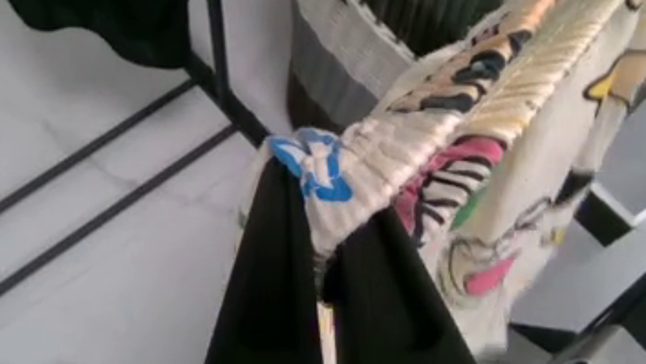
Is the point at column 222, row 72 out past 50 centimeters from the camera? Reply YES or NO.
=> YES
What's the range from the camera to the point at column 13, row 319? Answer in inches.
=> 38.5 inches
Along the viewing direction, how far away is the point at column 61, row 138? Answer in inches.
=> 44.9 inches
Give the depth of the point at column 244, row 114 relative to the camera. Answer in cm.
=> 117.8 centimeters
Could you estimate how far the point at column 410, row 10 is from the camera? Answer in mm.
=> 1182 millimeters
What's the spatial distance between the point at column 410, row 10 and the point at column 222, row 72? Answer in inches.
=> 15.2 inches
